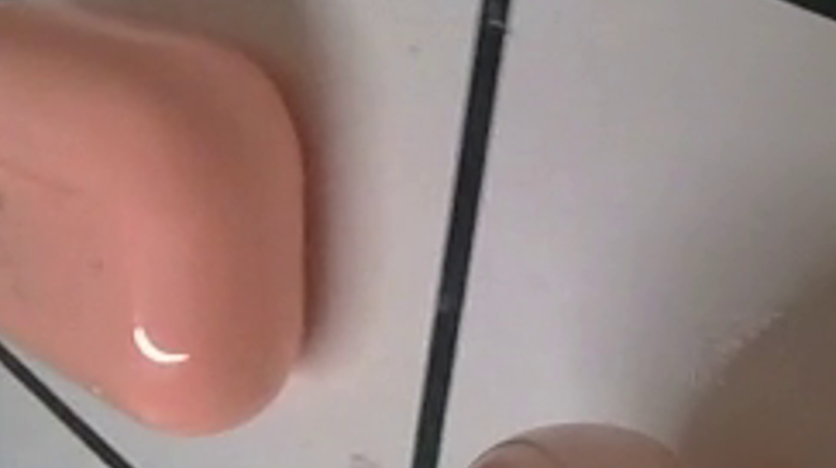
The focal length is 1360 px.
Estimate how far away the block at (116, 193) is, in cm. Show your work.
Physical span: about 4.2 cm
Opposite edges: (116, 18), (116, 404)
Span in the image = 404 - 18 = 386 px
Distance = focal length * physical span / span in the image = 1360 * 4.2 / 386 = 14.8 cm
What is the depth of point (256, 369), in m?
0.144
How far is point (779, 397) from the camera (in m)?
0.111
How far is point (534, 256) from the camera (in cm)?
12.7
